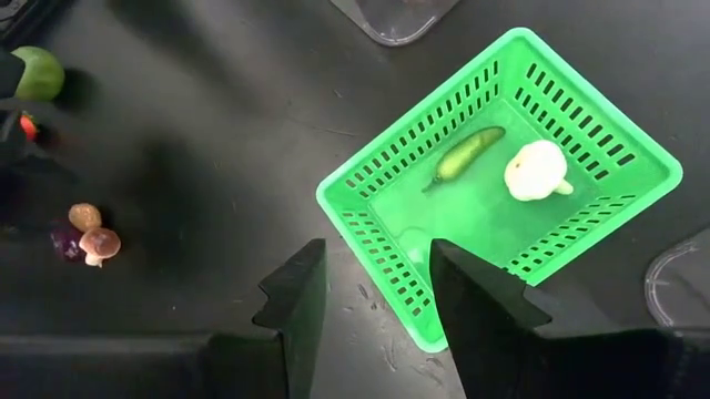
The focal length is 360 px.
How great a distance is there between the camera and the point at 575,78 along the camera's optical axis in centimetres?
18.6

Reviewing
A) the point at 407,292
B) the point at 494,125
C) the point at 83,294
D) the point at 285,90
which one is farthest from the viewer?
the point at 83,294

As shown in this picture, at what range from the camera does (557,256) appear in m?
0.18

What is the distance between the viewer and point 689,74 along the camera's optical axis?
0.728 ft

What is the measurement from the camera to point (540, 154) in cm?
20.8

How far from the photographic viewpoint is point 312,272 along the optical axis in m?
0.08

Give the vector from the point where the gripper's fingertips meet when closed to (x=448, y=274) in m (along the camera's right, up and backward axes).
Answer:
(0.014, -0.001, 0.019)

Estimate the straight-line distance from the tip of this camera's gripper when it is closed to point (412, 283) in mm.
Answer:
134

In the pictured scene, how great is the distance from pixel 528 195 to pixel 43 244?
440 mm

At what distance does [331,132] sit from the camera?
0.938ft

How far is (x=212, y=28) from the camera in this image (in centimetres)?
33.9

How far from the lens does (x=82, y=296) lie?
0.33 meters

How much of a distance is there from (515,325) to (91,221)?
37.2 cm

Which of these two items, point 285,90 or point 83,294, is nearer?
point 285,90

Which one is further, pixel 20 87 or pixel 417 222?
pixel 20 87

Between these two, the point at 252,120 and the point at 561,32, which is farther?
the point at 252,120

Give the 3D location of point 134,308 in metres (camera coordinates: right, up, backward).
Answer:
(-0.190, -0.096, -0.312)

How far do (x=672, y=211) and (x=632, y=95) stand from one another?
0.08 meters

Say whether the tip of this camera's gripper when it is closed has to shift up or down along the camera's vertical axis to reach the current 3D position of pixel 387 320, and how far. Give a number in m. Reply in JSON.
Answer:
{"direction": "down", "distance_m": 0.067}

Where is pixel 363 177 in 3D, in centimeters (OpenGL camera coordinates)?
(0.7, 1.3, -23.3)

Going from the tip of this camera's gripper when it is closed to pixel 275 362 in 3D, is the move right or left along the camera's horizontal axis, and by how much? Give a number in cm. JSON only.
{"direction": "left", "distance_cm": 2.2}

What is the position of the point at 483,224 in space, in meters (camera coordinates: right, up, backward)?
(0.087, -0.017, -0.239)

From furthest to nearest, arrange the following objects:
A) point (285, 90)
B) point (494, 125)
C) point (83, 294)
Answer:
point (83, 294) → point (285, 90) → point (494, 125)

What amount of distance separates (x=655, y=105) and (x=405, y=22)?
0.18m

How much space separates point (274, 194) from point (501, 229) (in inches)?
6.76

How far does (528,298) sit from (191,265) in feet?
0.96

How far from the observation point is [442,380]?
23.4cm
